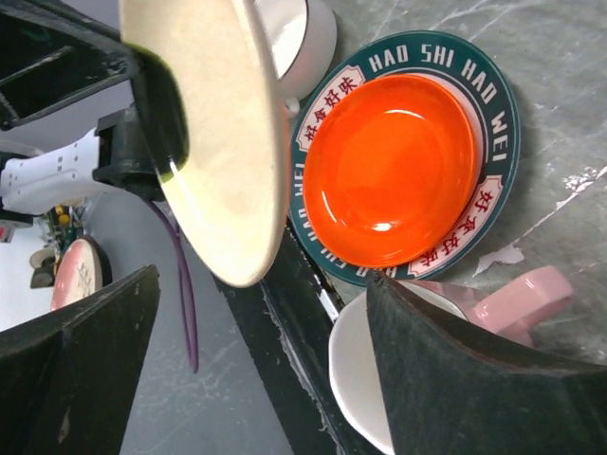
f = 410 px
Input: How far from the camera would you say the spot at pixel column 480, row 412 is?
1. 6.6 cm
2. 4.6 cm
Output: 1
Input: i need the depth for the spot at pixel column 214, row 192
1. 42.0 cm
2. 20.8 cm
Output: 2
Input: please estimate depth for the spot at pixel column 594, row 410
1. 2.4 cm
2. 1.2 cm
3. 4.8 cm
4. 0.6 cm
Output: 3
Input: What distance separates the spot at pixel column 130, row 287 from the camera?
1. 5.6 cm
2. 2.6 cm
3. 11.9 cm
4. 25.3 cm
Output: 3
Input: Is it the spot at pixel column 440, row 98 or the spot at pixel column 71, row 170 that's closer to the camera?
1. the spot at pixel column 440, row 98
2. the spot at pixel column 71, row 170
Output: 1
Input: camera to the spot at pixel column 87, row 387 distance pls
1. 9.2 cm
2. 14.8 cm
Output: 1
